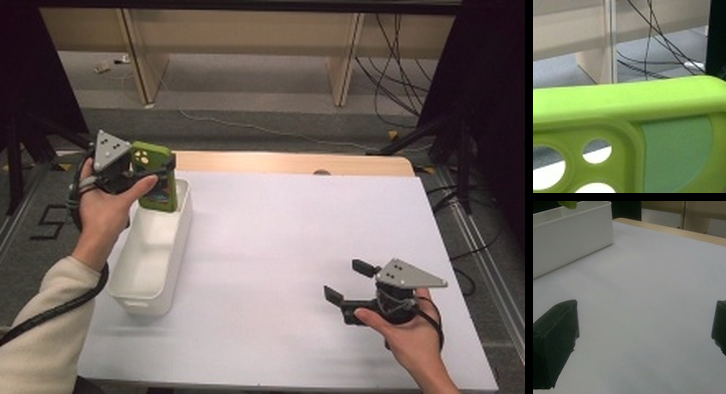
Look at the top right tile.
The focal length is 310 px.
What is the depth value of the phone case at <621, 175> in cm?

8.6 cm.

I want to know how far point <630, 6> is from the phone case at <621, 175>. I need it in cm.

164.7 cm.

What is the distance between the camera and point <588, 130> in cm?

7.9 cm.

Estimate the distance that separates point <713, 95> and point <588, 130>. I need it in cm.

3.5 cm.

Estimate the camera's range to point <725, 46>. I need it in cm.

150.5 cm.

How far into the scene is point <676, 70>, counting from the camera in cm?

211.1 cm.

